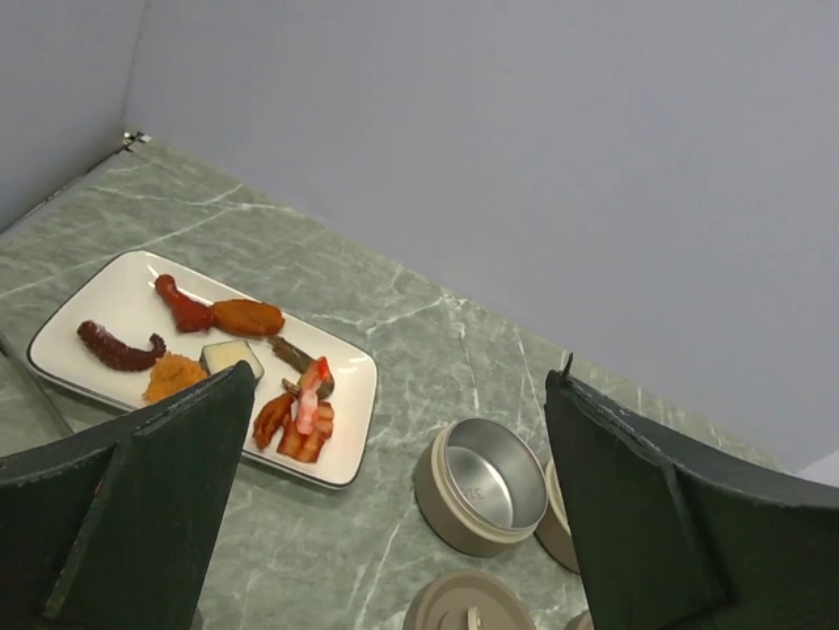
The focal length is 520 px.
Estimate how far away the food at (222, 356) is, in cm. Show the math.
Physical size ≈ 4.7 cm
Edges: (201, 353), (260, 363)
Size in pixels = sqrt((260 - 201)^2 + (363 - 353)^2) = 60 px
Distance from the camera = focal length * physical size / size in pixels = 520 * 4.7 / 60 = 40.7 cm
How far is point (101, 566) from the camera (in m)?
0.079
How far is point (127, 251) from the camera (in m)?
0.477
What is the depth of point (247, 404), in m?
0.145
